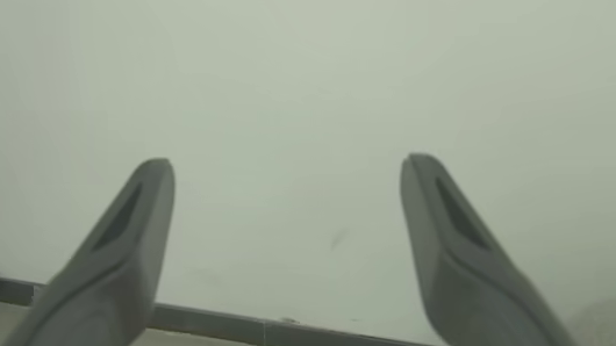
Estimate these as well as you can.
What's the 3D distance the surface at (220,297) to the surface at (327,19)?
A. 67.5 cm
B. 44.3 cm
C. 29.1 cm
B. 44.3 cm
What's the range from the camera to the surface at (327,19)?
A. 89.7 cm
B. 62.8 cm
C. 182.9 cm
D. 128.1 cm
B. 62.8 cm
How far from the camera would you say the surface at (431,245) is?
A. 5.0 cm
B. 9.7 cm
B. 9.7 cm
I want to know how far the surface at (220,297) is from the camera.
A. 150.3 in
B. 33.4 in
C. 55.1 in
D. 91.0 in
B. 33.4 in
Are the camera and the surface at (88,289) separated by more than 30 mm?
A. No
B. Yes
B. Yes
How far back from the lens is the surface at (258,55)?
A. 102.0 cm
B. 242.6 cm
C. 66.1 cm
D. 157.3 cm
C. 66.1 cm
